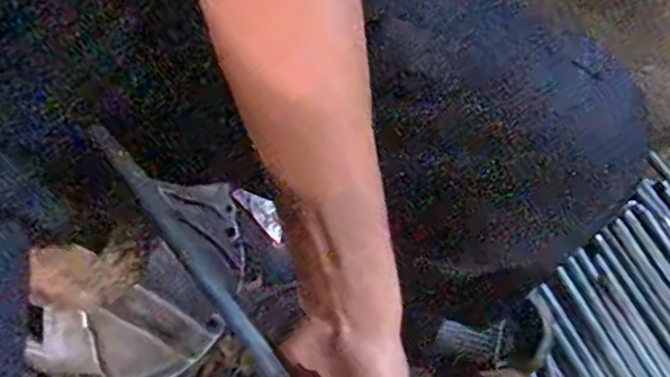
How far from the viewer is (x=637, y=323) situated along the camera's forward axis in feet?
2.478

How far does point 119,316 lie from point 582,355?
546 mm

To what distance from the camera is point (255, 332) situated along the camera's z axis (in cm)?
37.6

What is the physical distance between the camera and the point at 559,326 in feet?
2.468

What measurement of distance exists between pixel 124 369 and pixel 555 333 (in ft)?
1.693

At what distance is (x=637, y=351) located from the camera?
74.7cm

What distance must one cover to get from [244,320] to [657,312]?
1.998ft

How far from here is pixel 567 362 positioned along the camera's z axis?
2.459 ft

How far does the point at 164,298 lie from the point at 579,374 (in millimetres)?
505

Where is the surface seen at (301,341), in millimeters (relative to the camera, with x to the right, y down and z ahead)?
(-19, 89, 356)

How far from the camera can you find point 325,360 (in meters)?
0.349

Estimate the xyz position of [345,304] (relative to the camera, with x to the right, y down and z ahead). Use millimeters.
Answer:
(6, 65, 344)

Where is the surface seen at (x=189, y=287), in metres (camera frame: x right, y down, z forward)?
(-0.162, 0.113, 0.707)

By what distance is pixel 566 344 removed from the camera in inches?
29.63

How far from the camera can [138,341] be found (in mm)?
701

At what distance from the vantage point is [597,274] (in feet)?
2.531
